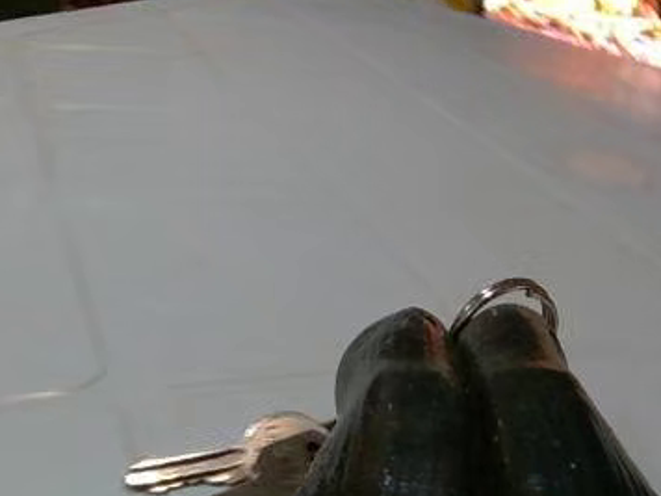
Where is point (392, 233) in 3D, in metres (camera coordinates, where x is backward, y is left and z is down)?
(-0.289, -0.024, -0.005)

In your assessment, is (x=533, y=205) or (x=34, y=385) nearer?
(x=34, y=385)

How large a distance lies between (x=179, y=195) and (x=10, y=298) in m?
0.09

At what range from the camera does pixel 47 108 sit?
14.72 inches

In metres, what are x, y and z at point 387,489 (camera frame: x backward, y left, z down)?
(-0.060, -0.005, 0.020)

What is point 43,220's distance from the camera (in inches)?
10.69

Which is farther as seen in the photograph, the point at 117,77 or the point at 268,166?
the point at 117,77

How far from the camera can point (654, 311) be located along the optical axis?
25.5 cm

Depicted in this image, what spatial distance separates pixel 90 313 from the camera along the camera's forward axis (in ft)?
0.73

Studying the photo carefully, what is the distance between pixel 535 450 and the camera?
0.06m

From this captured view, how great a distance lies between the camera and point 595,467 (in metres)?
0.06

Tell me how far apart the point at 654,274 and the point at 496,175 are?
0.10 metres

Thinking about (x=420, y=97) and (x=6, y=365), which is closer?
(x=6, y=365)

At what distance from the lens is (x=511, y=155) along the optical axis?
39.0cm

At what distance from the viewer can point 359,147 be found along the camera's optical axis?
1.218ft

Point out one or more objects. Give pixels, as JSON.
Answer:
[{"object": "metal key ring", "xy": [505, 300]}]

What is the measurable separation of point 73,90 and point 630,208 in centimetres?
28.1
